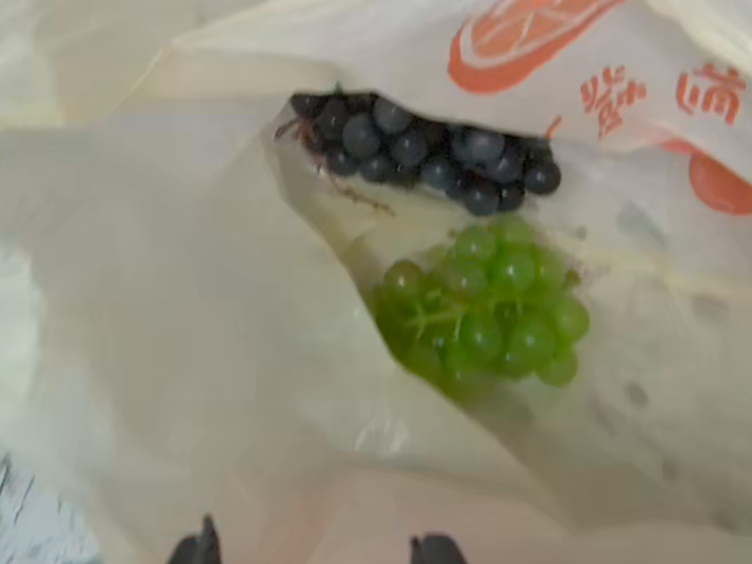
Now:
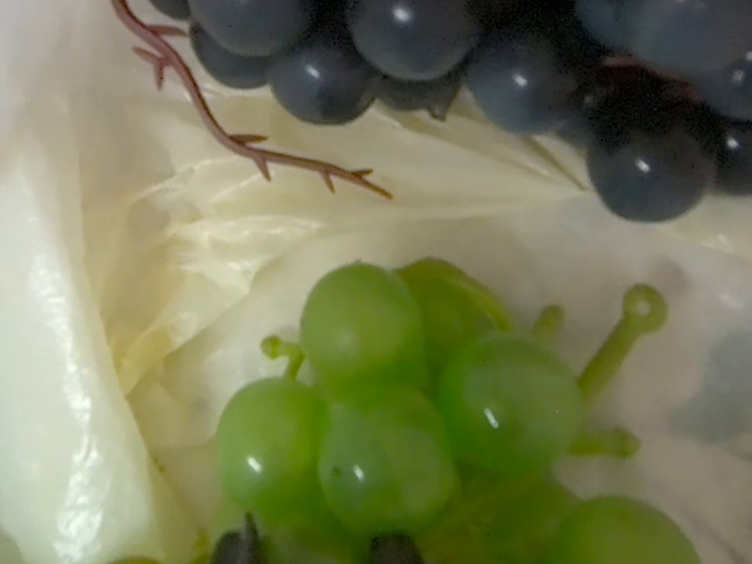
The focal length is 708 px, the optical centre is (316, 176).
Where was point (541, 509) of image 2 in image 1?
[451, 292]
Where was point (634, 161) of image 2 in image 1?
[473, 194]
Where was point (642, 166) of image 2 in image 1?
[475, 195]
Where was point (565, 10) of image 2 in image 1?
[450, 147]
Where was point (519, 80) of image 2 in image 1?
[437, 167]
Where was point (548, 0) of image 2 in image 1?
[445, 144]
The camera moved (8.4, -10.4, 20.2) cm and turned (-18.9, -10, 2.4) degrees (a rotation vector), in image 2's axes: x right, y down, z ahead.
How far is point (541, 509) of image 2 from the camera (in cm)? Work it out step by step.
In image 1: (451, 292)
Lens distortion: small, but non-square pixels can throw off triangulation
Depth by eye ≈ 10.1 cm
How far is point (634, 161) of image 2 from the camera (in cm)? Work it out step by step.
In image 1: (473, 194)
Lens distortion: small
Without the rotation = (473, 194) rotated by (18.9, 10, -2.4) degrees = (618, -64)
Parallax in y = -64 − 161 = -225 px
Pixels from centre = -64 − 176 = -240 px
Depth = (focal length × move down − pixels from centre × move ahead) ÷ parallax = (708 × (-10.4) − (-240) × 20.2) ÷ (-225) = (-7363.2 − (-4848)) ÷ (-225) = -2515.2 ÷ (-225) = 11.2 cm
